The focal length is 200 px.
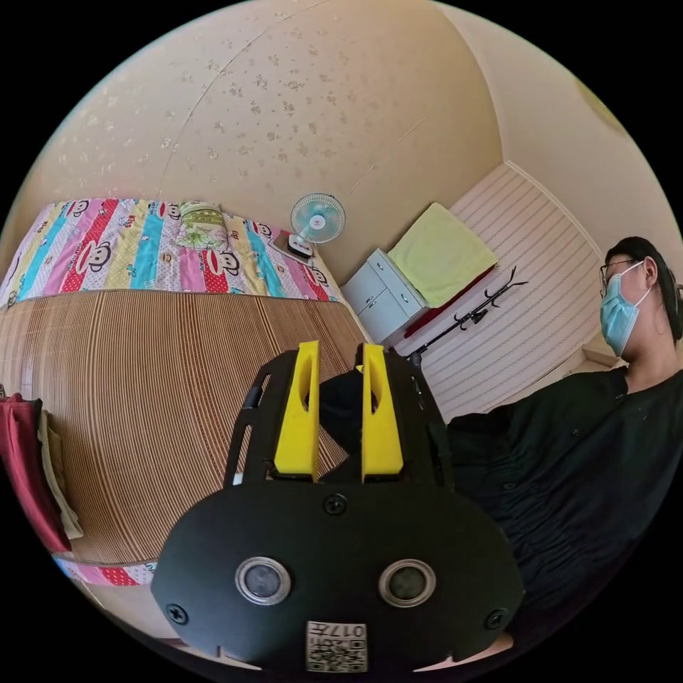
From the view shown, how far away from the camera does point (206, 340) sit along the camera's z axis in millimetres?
683

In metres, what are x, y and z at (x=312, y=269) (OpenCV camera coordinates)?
(-0.270, -0.629, 1.526)

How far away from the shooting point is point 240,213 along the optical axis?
4.114 feet

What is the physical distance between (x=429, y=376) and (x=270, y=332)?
7.449ft

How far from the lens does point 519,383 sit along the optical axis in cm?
189.9

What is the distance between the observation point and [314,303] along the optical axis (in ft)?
4.231

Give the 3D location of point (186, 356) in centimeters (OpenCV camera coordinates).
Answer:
(-58.6, 3.0, 59.4)

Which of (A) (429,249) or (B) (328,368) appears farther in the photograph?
(A) (429,249)

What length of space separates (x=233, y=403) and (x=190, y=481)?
1.018ft

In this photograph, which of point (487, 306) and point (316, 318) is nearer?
point (316, 318)

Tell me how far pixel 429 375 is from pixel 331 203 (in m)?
2.325

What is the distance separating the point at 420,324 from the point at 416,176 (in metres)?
1.818

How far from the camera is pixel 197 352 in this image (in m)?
0.630

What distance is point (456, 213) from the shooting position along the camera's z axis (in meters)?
2.174

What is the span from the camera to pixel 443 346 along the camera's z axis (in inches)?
96.22

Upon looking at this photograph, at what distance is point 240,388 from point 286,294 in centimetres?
67.9

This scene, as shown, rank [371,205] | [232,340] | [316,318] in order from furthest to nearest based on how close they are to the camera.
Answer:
[371,205] → [316,318] → [232,340]

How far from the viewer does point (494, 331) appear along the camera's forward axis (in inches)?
80.28

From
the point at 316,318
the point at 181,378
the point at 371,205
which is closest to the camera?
the point at 181,378

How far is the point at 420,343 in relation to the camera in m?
2.603

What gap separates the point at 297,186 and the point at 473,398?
3055 millimetres

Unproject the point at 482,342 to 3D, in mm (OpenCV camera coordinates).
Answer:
(1703, -66, 2135)

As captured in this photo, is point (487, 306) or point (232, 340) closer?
point (232, 340)
